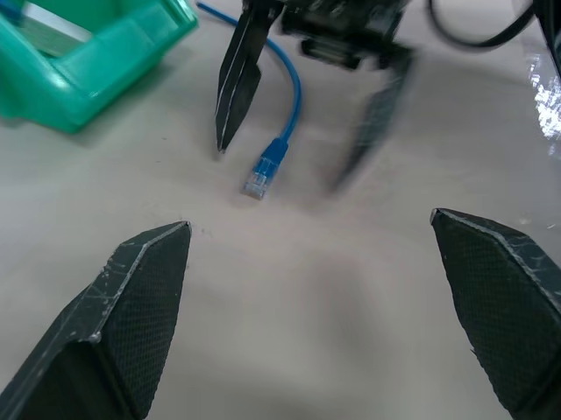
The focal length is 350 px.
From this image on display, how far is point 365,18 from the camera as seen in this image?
15.1cm

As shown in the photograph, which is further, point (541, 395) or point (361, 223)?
point (361, 223)

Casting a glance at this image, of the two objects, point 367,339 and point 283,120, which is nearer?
point 367,339

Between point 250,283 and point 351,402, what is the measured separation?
0.06m

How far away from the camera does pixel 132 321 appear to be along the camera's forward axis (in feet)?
0.21

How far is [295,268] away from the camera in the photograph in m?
0.14

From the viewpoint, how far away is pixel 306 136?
0.618 feet

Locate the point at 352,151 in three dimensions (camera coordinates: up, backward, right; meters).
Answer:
(0.027, -0.161, 0.033)

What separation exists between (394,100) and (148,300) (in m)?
0.13

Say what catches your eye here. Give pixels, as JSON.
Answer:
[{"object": "blue cable", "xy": [275, 151]}]

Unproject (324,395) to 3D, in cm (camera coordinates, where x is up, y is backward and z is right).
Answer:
(-5.3, -9.7, 1.2)

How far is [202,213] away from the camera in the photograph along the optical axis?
155 millimetres

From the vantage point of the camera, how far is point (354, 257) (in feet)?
0.47

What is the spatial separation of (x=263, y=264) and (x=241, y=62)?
100 millimetres

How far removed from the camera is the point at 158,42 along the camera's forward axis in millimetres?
202

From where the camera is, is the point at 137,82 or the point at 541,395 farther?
the point at 137,82

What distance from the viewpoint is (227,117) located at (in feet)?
0.56

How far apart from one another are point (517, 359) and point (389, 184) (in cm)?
11.1
